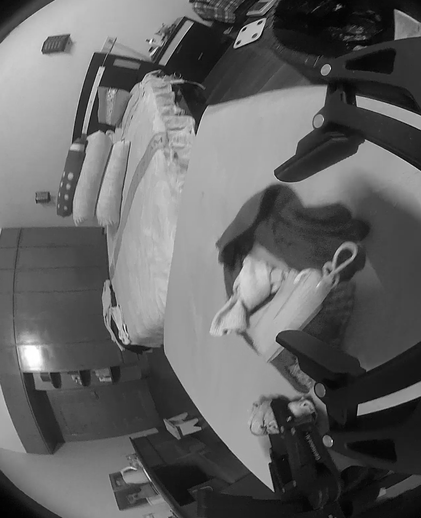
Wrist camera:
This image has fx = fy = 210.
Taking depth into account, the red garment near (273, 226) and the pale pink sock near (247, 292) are 67 mm apart.
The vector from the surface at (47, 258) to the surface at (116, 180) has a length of 2511 mm.
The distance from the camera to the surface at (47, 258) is 2535 mm.
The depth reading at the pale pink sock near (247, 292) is 173 mm.
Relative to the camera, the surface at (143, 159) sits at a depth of 842 mm.
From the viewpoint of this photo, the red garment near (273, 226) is 183 mm away.
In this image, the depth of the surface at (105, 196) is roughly 1159 mm.
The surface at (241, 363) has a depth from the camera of 250 mm.
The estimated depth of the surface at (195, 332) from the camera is 351 mm.
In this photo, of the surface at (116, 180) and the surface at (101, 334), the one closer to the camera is the surface at (116, 180).
